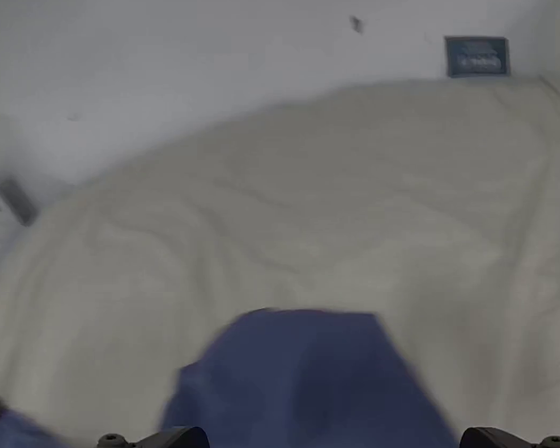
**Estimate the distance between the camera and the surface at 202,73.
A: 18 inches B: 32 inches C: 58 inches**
B

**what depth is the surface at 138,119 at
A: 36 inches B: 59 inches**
A

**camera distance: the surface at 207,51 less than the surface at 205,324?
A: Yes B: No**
B

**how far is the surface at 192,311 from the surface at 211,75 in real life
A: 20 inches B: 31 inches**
B

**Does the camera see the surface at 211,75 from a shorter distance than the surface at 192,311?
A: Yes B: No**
B

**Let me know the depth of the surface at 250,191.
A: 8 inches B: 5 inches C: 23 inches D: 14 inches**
D

